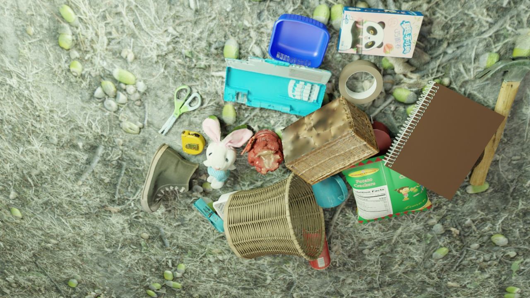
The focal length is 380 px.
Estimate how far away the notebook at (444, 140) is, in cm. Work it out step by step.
Edge pixels: (467, 97), (416, 182)
True size across the view ≈ 21.7 cm
Apparent size = sqrt((467 - 416)^2 + (182 - 97)^2) = 99 px
Distance from the camera = focal length * true size / apparent size = 380 * 21.7 / 99 = 83.3 cm
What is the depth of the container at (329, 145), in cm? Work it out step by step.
Edge pixels: (285, 163), (370, 121)
True size across the view ≈ 21.8 cm
Apparent size = sqrt((370 - 285)^2 + (163 - 121)^2) = 95 px
Distance from the camera = focal length * true size / apparent size = 380 * 21.8 / 95 = 87.2 cm
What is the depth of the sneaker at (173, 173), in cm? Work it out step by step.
Edge pixels: (174, 150), (149, 212)
True size across the view ≈ 18.7 cm
Apparent size = sqrt((174 - 149)^2 + (212 - 150)^2) = 67 px
Distance from the camera = focal length * true size / apparent size = 380 * 18.7 / 67 = 106.1 cm
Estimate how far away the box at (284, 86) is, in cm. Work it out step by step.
Edge pixels: (225, 76), (324, 94)
True size across the view ≈ 22.3 cm
Apparent size = sqrt((324 - 225)^2 + (94 - 76)^2) = 101 px
Distance from the camera = focal length * true size / apparent size = 380 * 22.3 / 101 = 83.9 cm
